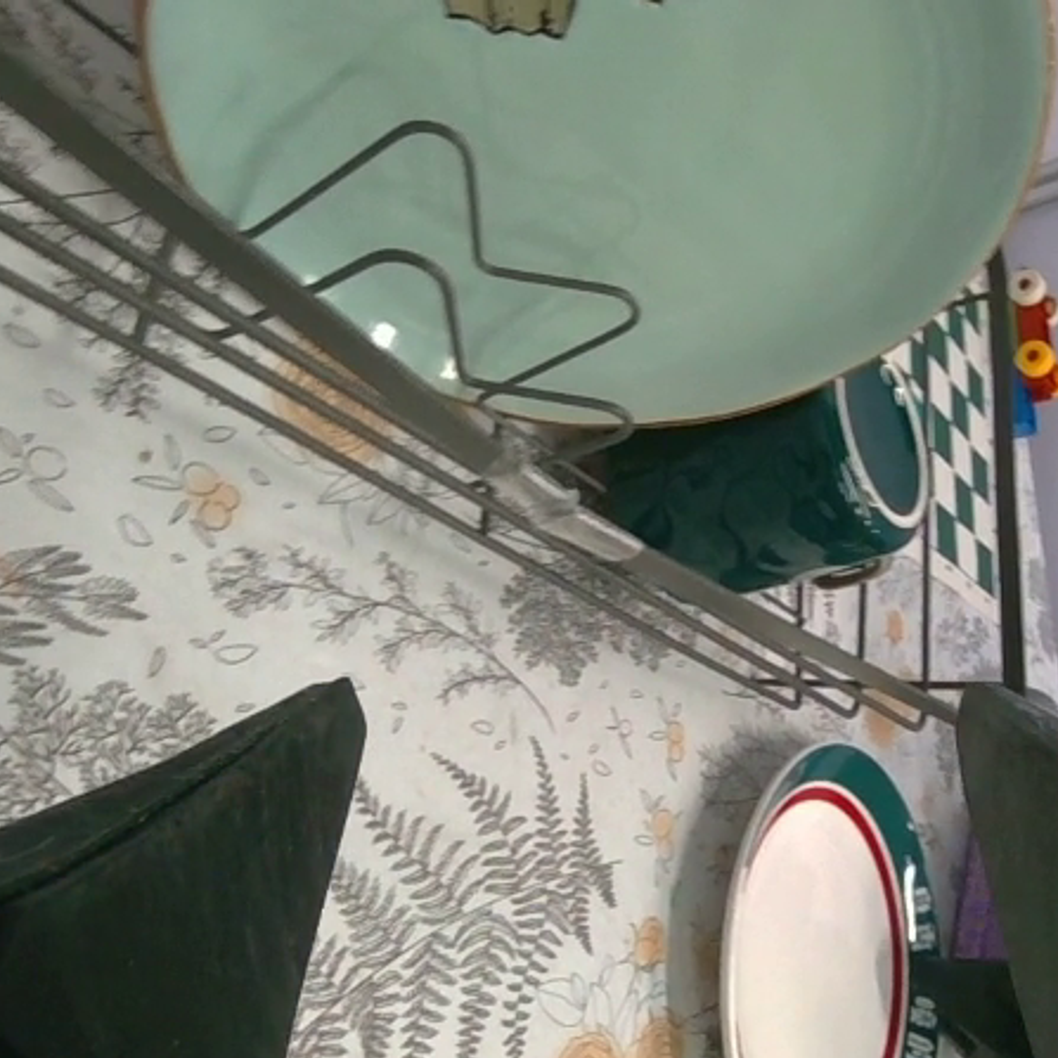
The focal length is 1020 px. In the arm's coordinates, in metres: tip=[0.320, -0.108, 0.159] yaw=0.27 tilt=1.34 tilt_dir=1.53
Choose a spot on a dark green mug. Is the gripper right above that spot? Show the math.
Dark green mug: pixel (770, 495)
Spot straight below the gripper: (137, 777)
Error right in the image ≈ 0.150 m
Error up in the image ≈ 0.100 m
Image right, in the arm's axes = (cos(yaw), sin(yaw)) = (cos(0.27), sin(0.27)) = (0.964, 0.267)
Image up, in the arm's axes = (-sin(yaw), cos(yaw)) = (-0.267, 0.964)
Move = error right × image right + error up × image up = 0.150 × (0.964, 0.267) + 0.100 × (-0.267, 0.964) = (0.118, 0.136) m
New position = tip + move = (0.320, -0.108) + (0.118, 0.136) = (0.438, 0.028) m
Length of the move = √(0.118² + 0.136²) = 0.180 m
Lined up (within 0.02 m)? 0.180 ≥ 0.02, so no
